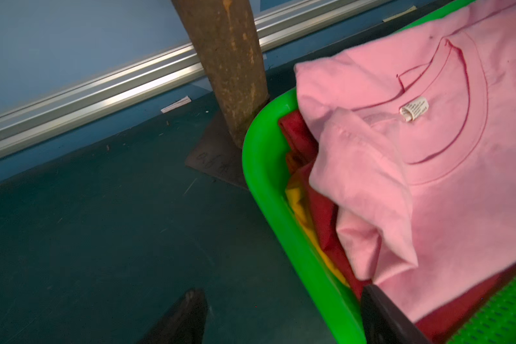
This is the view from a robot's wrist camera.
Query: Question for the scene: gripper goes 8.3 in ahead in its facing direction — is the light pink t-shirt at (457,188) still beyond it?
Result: nope
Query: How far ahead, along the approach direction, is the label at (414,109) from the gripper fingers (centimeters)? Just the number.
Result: 15.2
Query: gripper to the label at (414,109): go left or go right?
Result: right
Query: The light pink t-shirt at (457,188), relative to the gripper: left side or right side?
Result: right
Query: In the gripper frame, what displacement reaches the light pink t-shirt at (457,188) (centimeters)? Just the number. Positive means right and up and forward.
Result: 16.0, -2.7, 10.5
